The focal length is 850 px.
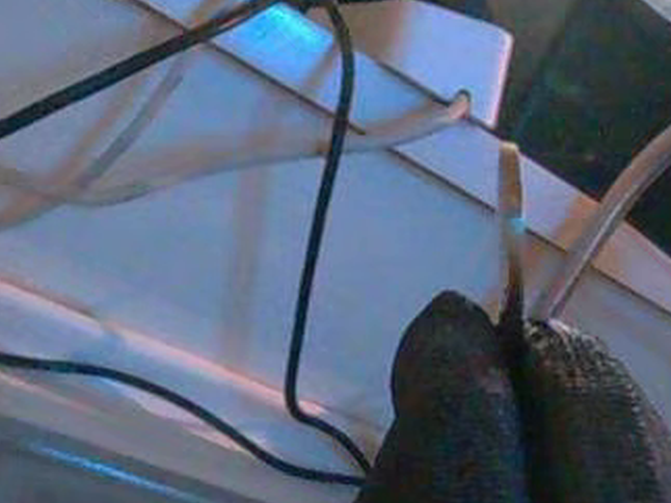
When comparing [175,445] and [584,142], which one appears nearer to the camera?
[175,445]

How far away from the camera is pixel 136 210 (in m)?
0.46

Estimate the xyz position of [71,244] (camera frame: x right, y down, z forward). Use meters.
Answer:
(-0.138, -0.003, 0.465)

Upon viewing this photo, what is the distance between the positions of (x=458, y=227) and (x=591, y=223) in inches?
3.11

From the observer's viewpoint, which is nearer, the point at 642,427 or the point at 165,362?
the point at 642,427

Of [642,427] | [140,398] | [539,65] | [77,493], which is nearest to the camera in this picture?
[642,427]

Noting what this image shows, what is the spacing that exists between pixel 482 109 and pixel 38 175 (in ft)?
0.76

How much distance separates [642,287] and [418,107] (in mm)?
208

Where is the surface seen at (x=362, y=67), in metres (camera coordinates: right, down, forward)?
(0.015, -0.096, 0.447)

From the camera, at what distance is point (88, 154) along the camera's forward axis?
44.1 cm

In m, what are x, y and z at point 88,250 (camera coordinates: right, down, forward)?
(-0.131, 0.000, 0.468)

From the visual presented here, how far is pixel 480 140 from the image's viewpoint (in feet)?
1.58

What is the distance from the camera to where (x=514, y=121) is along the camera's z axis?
23.67 inches

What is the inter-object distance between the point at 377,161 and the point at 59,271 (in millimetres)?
183

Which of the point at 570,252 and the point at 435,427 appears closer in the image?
the point at 435,427

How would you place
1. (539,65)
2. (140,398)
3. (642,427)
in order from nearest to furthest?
(642,427) < (140,398) < (539,65)

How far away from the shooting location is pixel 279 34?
1.446 feet

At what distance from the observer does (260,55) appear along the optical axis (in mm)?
443

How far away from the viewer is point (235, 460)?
0.50 meters

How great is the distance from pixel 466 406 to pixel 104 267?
0.42 metres

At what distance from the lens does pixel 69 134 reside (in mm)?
434

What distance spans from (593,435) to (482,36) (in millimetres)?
408

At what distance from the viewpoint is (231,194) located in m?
0.47
